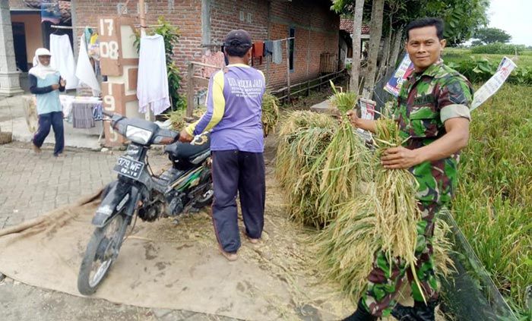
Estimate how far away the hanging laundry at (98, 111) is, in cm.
334.6
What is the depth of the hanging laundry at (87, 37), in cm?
787.5
